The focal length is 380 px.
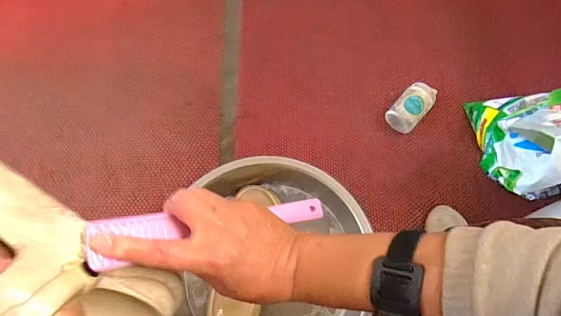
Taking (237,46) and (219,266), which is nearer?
(219,266)

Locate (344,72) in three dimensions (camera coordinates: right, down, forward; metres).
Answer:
(0.153, -0.204, 0.892)

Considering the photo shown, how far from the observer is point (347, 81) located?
2.899ft

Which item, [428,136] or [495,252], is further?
[428,136]

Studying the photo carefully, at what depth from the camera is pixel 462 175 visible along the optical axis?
761mm

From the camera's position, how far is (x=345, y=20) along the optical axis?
0.939 metres

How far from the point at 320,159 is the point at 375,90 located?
209 mm

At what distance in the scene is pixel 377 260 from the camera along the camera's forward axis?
0.284 m

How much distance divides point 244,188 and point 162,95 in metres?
0.324

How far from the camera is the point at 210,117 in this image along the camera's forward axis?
853 millimetres

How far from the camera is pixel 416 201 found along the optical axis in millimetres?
766

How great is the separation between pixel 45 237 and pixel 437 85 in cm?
79.4

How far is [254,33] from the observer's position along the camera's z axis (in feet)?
3.035

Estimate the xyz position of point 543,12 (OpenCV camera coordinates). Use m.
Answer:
(0.637, -0.353, 0.893)

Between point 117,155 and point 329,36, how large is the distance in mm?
571

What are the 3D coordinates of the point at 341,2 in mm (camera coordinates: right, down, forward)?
(156, -399, 960)

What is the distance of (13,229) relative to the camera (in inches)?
10.39

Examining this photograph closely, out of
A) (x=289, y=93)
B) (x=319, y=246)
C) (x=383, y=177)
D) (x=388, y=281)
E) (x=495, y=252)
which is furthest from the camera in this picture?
(x=289, y=93)

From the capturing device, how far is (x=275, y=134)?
0.849 metres

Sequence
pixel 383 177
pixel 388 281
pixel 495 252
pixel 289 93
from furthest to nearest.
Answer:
pixel 289 93
pixel 383 177
pixel 388 281
pixel 495 252

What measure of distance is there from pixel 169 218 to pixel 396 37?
77.1 centimetres

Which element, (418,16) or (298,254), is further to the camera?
(418,16)

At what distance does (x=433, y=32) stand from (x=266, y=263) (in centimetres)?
79.7
